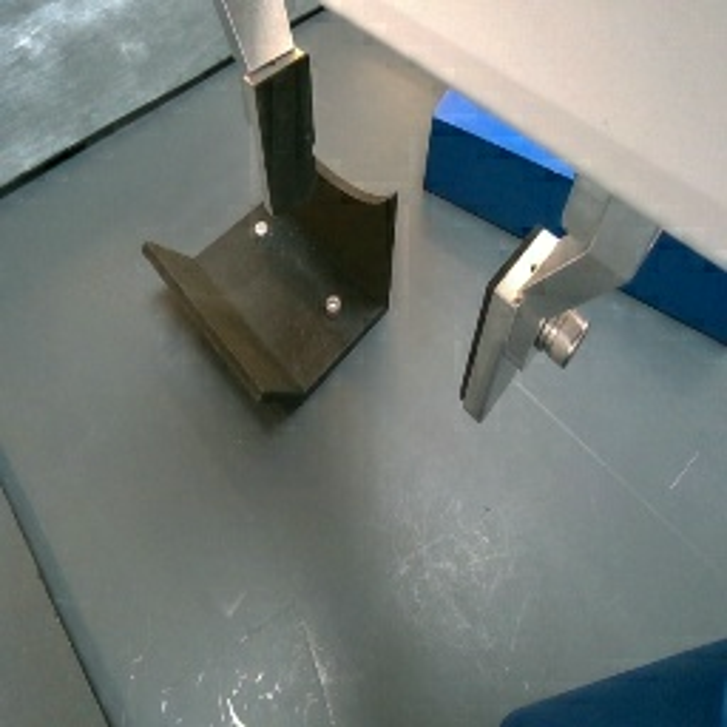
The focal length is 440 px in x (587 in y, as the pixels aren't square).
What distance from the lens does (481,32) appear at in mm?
73

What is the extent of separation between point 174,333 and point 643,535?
0.29 m

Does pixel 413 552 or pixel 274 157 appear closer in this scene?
pixel 274 157

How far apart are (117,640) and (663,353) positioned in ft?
1.13

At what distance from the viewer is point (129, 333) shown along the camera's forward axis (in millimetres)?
294

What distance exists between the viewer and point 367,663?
0.695 feet

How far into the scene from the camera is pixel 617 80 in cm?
6.1

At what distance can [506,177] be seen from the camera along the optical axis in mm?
313

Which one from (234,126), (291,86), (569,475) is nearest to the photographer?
(291,86)

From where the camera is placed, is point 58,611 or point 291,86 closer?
point 291,86

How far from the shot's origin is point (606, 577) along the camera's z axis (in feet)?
0.75

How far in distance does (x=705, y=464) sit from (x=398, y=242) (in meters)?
0.22

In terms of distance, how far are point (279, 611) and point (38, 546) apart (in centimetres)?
13.4

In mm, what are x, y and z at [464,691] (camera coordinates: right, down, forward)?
(51, 116, 207)

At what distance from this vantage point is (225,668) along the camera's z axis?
0.689 feet

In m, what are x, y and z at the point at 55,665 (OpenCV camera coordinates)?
(-0.134, 0.101, 0.196)

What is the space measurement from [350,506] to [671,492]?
0.18 metres

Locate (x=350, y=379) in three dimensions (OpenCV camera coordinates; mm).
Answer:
(-3, 7, 280)

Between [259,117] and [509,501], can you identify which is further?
[509,501]

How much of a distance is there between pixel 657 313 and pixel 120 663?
362 mm

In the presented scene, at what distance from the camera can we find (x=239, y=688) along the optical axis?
0.678 feet

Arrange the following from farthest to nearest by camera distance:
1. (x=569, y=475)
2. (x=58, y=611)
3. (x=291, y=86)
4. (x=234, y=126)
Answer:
(x=234, y=126), (x=569, y=475), (x=58, y=611), (x=291, y=86)

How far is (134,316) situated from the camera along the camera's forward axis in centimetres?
30.0
